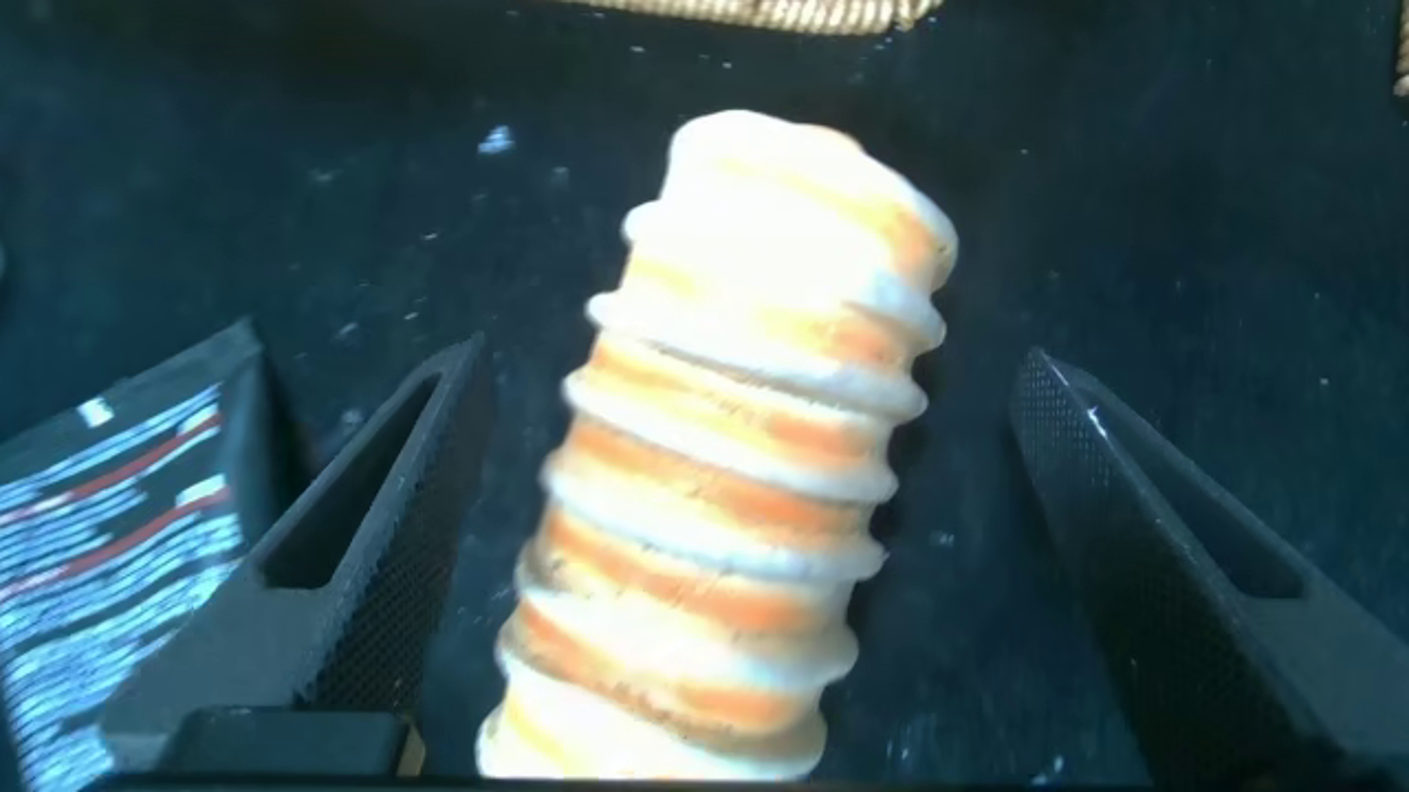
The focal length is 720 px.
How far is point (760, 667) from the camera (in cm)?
11.7
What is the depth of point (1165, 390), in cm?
14.4
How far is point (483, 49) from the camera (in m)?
0.15
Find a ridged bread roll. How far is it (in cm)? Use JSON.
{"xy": [738, 449], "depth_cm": 11.3}
